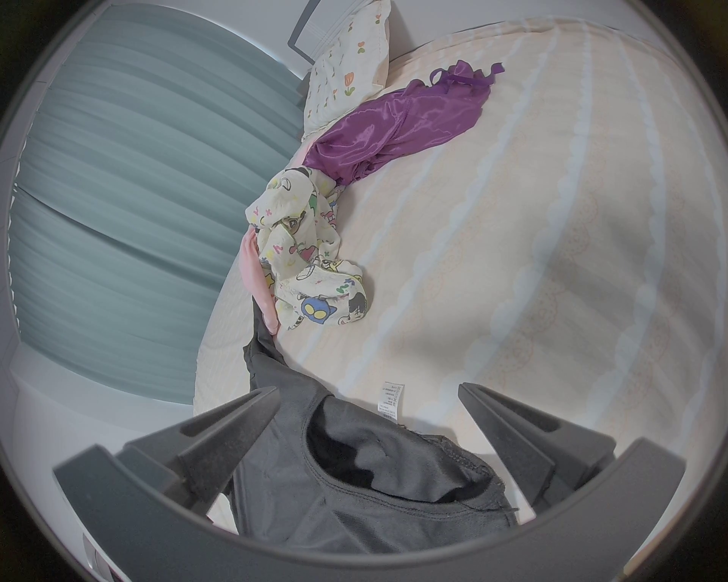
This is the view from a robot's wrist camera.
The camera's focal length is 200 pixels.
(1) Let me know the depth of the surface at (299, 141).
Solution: 115.4 centimetres, roughly.
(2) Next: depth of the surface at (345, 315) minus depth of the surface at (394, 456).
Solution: It's 8.0 centimetres deeper.
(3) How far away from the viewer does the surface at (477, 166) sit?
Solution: Somewhere near 15.5 centimetres.
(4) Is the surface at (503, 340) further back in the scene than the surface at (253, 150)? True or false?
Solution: False.
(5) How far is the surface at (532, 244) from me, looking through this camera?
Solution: That's 10.8 centimetres.
